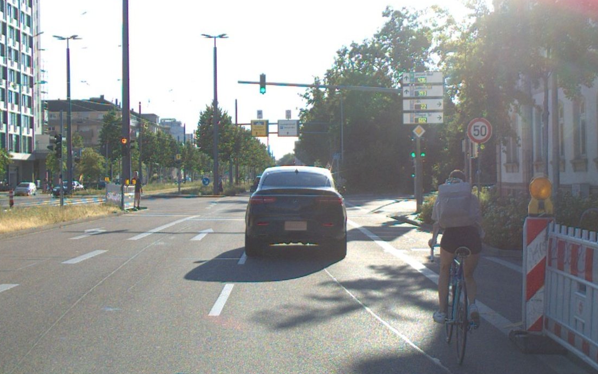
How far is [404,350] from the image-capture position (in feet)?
25.6

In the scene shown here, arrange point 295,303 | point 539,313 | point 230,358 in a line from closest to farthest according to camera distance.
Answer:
point 230,358, point 539,313, point 295,303

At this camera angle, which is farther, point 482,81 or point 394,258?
point 482,81

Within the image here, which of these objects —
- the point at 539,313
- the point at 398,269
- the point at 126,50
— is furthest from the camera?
the point at 126,50

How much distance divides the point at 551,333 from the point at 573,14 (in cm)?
1155

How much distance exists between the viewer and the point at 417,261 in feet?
53.6

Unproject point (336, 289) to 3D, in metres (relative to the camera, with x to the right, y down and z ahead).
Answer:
(0.53, 1.36, 12.14)

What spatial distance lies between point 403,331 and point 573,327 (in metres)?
1.84

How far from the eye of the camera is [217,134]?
2990 inches

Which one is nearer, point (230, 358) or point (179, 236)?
point (230, 358)

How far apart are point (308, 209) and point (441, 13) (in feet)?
44.5

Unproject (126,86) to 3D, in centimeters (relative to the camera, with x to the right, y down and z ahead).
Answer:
(-796, -445, 4033)

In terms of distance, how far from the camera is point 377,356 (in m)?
7.65

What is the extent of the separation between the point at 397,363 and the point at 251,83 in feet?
108

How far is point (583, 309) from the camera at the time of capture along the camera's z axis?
7.22m

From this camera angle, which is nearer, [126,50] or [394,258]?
[394,258]

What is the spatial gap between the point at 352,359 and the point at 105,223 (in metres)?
22.3

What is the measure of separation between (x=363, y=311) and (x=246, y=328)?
175cm

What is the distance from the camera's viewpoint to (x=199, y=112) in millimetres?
76678

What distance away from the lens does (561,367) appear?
7.20 meters

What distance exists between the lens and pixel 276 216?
16.3m

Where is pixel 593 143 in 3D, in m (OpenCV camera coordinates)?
(9.58, -1.35, 28.22)

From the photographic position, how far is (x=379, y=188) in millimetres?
74433
